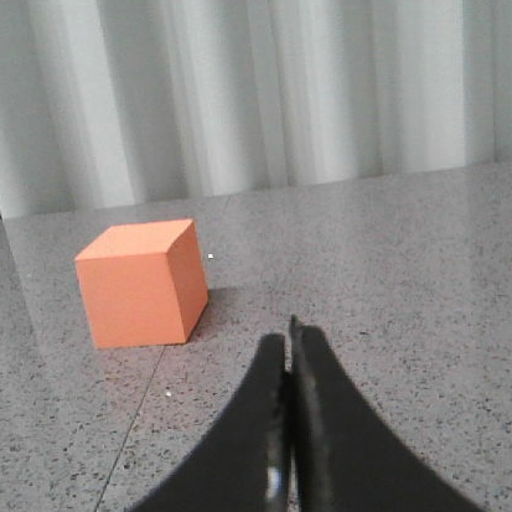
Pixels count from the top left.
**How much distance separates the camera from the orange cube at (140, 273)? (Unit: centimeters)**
Somewhere near 37.3 cm.

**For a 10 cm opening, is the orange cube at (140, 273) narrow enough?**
yes

